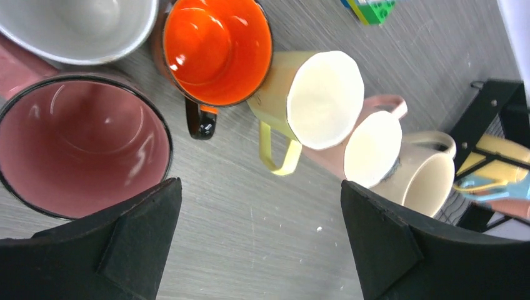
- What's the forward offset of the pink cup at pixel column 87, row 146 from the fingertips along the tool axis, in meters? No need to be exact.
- roughly 0.08 m
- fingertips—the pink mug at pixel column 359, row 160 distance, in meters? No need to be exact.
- roughly 0.16 m
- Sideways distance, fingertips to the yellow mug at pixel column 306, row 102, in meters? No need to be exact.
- 0.04 m right
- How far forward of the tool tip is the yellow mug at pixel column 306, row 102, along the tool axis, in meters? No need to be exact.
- roughly 0.09 m
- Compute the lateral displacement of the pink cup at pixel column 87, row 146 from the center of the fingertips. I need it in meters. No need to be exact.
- 0.16 m left
